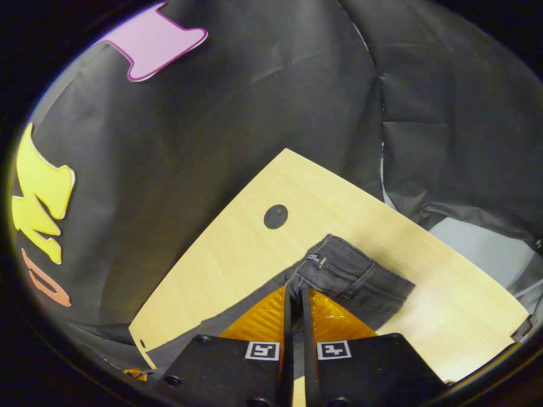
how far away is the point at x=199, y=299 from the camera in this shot Around 388 mm.
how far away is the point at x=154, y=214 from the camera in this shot Around 390 mm.
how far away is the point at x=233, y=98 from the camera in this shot Around 347 mm.
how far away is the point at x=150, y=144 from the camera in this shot Around 303 mm.
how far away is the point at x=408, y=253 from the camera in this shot Around 209 mm.
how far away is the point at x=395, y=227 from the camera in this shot Around 239 mm.
